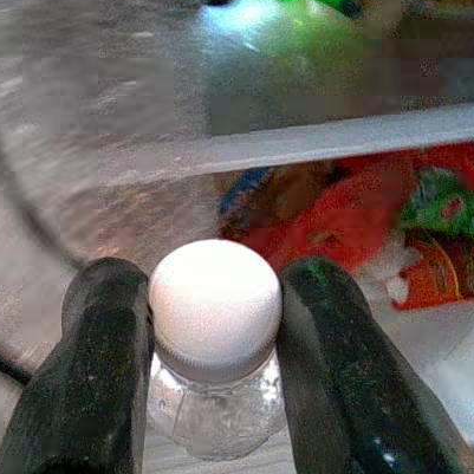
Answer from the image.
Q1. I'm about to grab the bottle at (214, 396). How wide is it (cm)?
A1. 2.2 centimetres

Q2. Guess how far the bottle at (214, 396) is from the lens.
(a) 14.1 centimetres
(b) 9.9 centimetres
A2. b

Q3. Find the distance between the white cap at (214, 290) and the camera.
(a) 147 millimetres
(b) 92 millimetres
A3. b

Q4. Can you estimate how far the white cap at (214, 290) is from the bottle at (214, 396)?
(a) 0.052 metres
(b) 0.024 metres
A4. b

